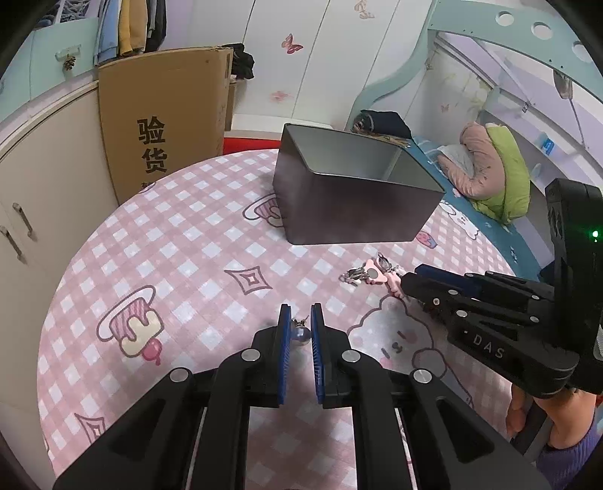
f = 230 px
measured distance the small silver bead earring near (x=300, y=333) to the desk near (x=169, y=271) ... 102 mm
the point at (x=191, y=155) depth ... 708 mm
the desk near (x=169, y=271) depth (from camera) ... 148 mm
camera range gap the point at (x=170, y=158) over the small silver bead earring near (x=300, y=333) ... 563 mm
lens-to-point at (x=232, y=85) distance ... 853 mm
range the point at (x=473, y=178) to the point at (x=232, y=85) ... 1443 mm
